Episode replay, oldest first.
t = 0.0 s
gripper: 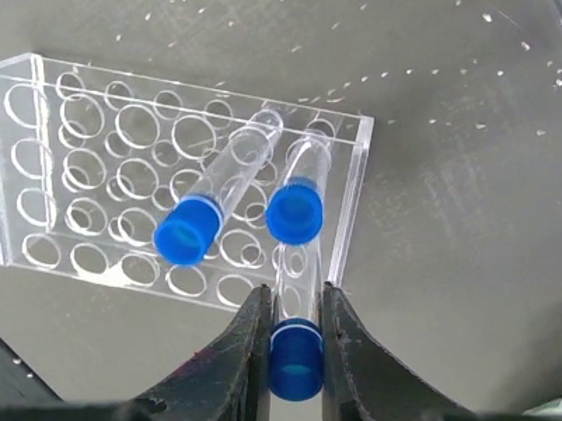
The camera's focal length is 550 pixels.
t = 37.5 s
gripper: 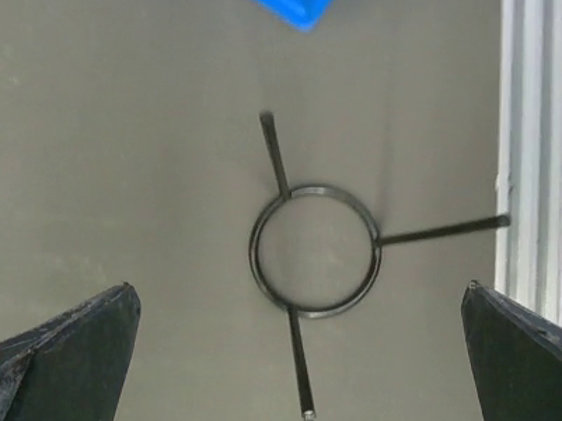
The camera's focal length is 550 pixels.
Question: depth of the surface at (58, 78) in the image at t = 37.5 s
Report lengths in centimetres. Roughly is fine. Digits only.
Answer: 34

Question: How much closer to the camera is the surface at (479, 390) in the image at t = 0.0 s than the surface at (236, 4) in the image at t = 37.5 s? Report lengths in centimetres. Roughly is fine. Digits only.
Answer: 11

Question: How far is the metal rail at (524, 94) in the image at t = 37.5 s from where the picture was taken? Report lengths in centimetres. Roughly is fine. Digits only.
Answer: 36

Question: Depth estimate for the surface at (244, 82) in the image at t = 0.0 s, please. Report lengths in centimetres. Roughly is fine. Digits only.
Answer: 20

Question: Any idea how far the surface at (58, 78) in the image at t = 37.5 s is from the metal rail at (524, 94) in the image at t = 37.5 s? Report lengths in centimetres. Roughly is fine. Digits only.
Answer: 30

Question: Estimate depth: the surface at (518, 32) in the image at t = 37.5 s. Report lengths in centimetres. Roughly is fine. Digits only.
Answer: 37

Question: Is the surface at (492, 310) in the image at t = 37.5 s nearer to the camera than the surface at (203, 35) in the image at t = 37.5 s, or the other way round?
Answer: surface at (492, 310) in the image at t = 37.5 s

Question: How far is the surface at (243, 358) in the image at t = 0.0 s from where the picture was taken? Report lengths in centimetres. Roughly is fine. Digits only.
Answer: 9

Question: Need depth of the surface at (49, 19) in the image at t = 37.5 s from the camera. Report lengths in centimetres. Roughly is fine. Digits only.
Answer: 34

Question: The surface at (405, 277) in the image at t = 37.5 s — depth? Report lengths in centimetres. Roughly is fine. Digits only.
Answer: 35

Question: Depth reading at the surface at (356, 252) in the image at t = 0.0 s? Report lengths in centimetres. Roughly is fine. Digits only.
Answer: 22

